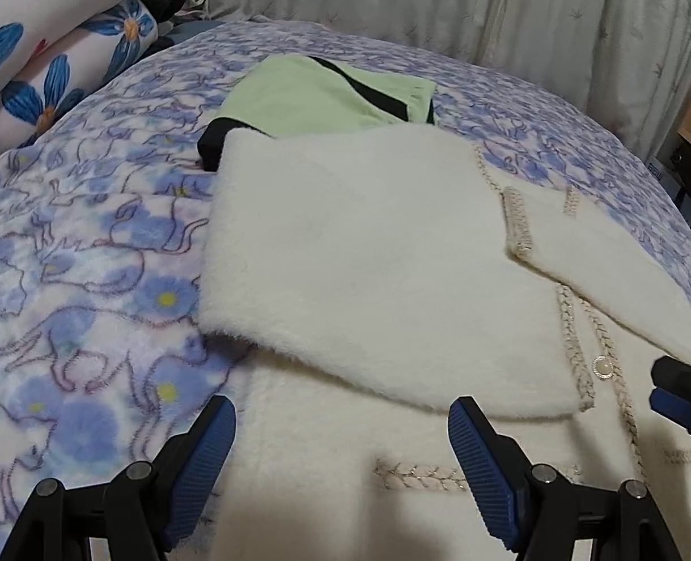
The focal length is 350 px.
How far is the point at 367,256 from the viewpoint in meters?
0.258

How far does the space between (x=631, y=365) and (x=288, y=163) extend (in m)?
0.375

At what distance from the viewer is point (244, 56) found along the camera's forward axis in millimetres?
599

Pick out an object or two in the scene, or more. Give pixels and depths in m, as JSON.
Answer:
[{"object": "cream cardigan", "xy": [367, 245], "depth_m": 0.264}, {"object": "light green garment", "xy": [316, 97], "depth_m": 0.416}, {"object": "blue floral bedspread", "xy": [56, 336], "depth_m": 0.176}]

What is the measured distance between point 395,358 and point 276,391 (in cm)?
7.5

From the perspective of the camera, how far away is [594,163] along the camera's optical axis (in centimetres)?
62.0

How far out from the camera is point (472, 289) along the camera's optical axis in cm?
26.3

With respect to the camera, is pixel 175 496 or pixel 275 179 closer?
pixel 175 496

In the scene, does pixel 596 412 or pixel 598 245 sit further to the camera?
pixel 598 245

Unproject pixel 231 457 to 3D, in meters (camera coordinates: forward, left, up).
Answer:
(0.156, 0.059, -0.090)

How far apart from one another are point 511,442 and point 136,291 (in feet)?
0.790

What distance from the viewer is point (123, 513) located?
5.0 cm

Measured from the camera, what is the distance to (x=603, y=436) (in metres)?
0.187

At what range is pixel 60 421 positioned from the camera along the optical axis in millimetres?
139

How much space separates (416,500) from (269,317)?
0.128 metres

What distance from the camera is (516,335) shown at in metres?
0.242

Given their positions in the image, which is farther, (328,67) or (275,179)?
(328,67)

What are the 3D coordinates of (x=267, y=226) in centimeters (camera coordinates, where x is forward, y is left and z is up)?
(24.0, 5.4, 3.8)
